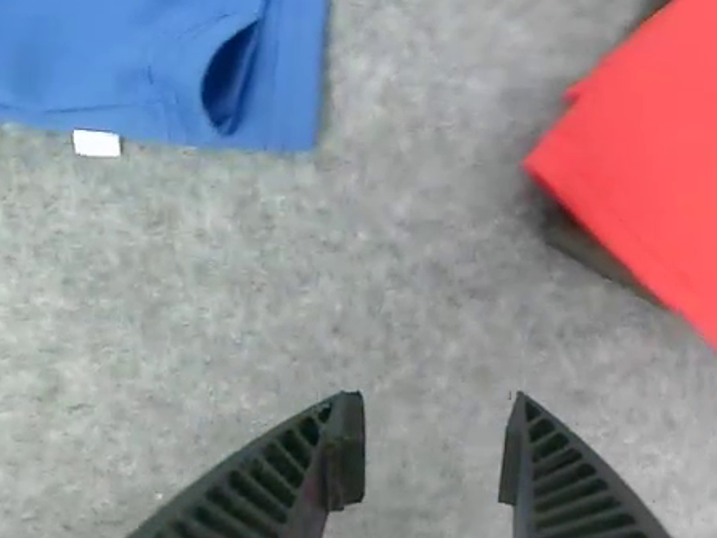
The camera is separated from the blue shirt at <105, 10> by 0.27 m.
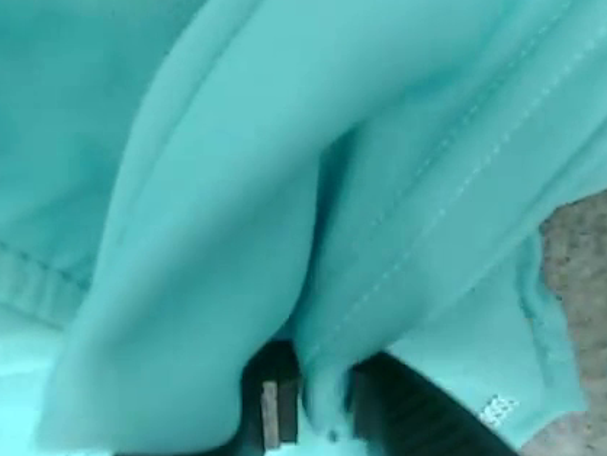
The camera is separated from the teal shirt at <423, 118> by 0.11 m.
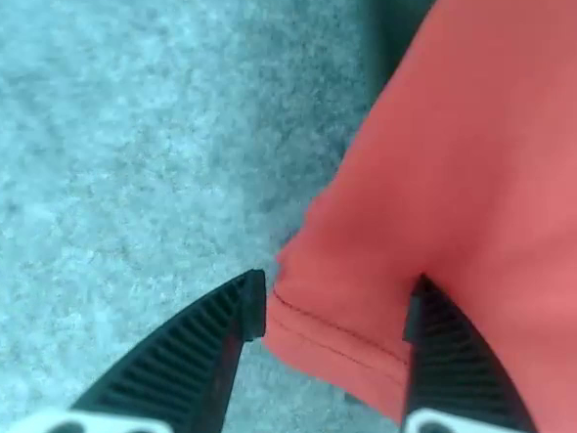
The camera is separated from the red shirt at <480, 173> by 0.11 m.
